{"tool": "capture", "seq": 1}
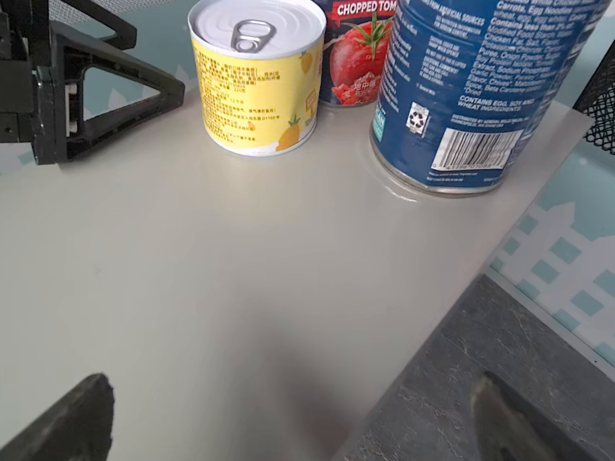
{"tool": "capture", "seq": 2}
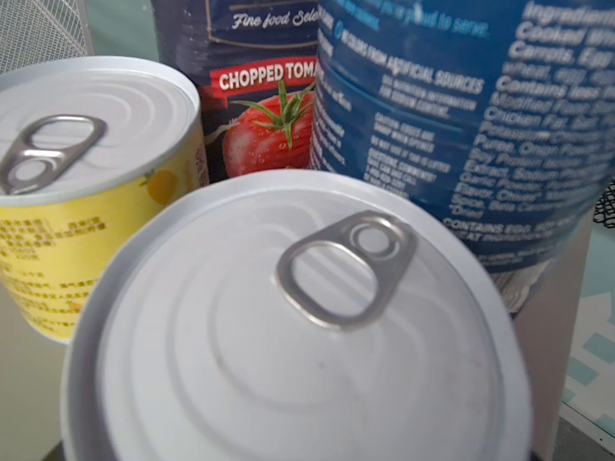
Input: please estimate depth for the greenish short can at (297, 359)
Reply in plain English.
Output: The depth is 6.2 centimeters.
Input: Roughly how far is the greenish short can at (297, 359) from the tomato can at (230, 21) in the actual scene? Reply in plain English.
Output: It's about 9.7 centimeters.
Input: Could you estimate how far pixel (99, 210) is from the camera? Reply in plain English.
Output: I'd say 8.8 centimeters.
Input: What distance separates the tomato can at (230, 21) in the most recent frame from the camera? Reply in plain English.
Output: It's roughly 10.9 centimeters from the lens.
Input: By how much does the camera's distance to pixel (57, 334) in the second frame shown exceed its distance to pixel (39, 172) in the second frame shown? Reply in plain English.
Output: 3.0 centimeters, approximately.
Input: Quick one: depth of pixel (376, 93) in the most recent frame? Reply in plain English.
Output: Its depth is about 8.4 centimeters.
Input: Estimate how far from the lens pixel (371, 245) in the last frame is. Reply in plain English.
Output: I'd say 7.7 centimeters.
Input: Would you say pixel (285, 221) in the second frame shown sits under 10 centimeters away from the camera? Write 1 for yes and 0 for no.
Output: 1
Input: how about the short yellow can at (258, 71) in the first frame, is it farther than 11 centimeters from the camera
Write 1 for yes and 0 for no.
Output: 1
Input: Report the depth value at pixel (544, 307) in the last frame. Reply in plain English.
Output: Its depth is about 15.0 centimeters.
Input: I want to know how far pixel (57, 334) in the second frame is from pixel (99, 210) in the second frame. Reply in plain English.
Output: About 5.5 centimeters.
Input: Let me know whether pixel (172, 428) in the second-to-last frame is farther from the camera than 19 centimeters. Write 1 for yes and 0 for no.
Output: 0
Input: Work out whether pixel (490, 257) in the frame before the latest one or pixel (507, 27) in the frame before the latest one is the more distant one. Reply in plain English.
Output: Pixel (490, 257) in the frame before the latest one is further.
